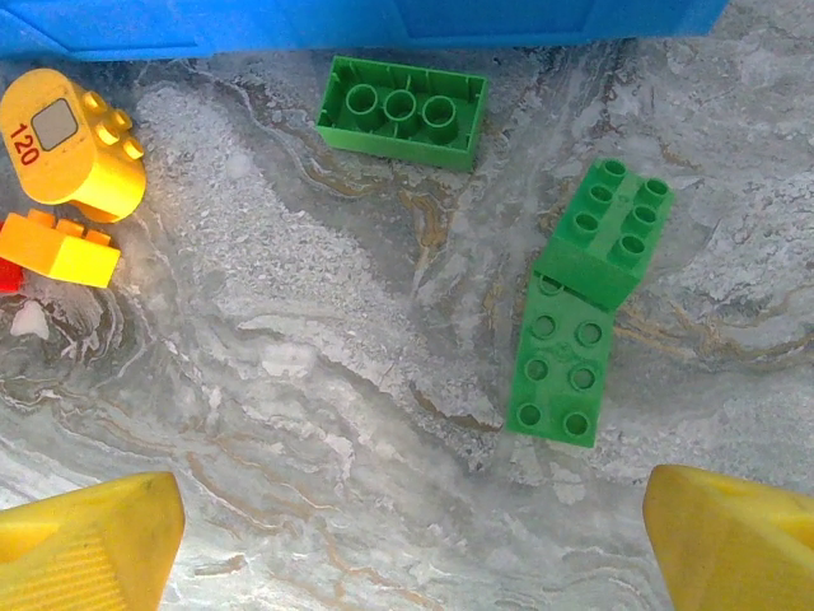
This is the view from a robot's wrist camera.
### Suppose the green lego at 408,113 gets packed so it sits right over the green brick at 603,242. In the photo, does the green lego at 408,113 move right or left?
right

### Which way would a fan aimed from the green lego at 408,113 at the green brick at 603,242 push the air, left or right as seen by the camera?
right

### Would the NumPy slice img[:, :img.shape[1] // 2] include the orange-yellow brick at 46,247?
yes

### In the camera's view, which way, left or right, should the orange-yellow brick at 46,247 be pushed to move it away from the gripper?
left

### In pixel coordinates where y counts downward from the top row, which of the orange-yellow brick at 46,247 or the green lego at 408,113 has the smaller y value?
the green lego

